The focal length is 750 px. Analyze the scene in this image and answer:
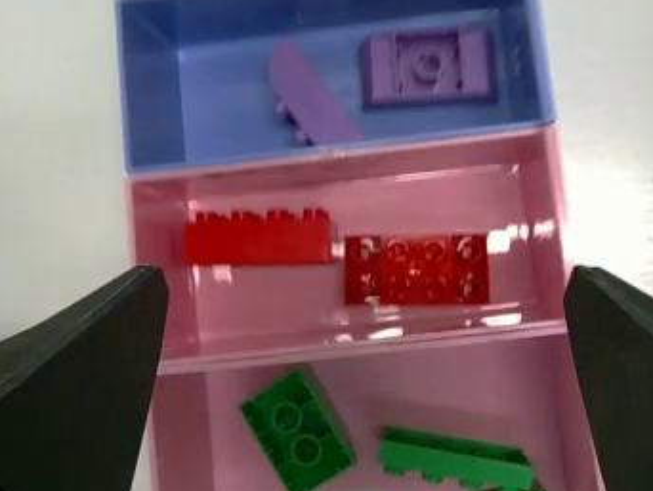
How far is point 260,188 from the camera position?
0.344 m

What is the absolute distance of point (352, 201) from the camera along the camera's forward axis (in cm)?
35.4

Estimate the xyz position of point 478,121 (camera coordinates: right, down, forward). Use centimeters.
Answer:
(7.2, -5.8, 34.7)

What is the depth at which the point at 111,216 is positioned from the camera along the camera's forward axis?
0.373 metres

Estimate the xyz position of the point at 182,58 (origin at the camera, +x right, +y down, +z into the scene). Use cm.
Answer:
(-7.0, -9.2, 36.7)

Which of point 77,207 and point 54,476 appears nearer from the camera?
point 54,476

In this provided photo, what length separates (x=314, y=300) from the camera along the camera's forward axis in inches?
13.98

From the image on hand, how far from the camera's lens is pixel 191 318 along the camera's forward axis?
357 millimetres

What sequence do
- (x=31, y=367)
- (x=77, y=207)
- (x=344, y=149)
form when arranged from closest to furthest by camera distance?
1. (x=31, y=367)
2. (x=344, y=149)
3. (x=77, y=207)

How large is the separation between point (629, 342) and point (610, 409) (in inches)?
0.64

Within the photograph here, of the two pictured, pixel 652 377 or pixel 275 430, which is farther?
pixel 275 430

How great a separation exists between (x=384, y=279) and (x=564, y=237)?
0.289 ft

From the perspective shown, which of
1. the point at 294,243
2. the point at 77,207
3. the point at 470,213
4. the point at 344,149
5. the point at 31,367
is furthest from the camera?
the point at 77,207

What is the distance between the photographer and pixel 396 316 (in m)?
0.349

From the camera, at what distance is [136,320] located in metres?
0.134

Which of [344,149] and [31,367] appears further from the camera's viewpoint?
[344,149]

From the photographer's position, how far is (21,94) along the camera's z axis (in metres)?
0.382

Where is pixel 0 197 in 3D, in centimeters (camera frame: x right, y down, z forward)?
(-16.0, -2.4, 38.1)

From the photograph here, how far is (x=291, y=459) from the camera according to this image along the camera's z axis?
334 millimetres

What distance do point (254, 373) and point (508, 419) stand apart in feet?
0.385

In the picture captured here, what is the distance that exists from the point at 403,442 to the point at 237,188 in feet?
0.428

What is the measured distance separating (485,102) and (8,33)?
0.799 ft

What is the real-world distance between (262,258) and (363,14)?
0.399ft
